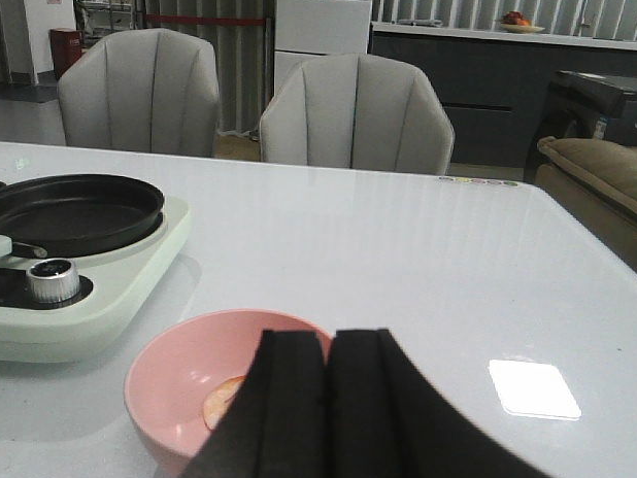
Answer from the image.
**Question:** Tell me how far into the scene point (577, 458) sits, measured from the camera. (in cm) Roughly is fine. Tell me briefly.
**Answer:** About 34 centimetres from the camera.

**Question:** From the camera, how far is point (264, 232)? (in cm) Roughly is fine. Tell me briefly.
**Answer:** Roughly 64 centimetres.

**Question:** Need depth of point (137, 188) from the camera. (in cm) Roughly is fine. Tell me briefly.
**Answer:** Roughly 54 centimetres.

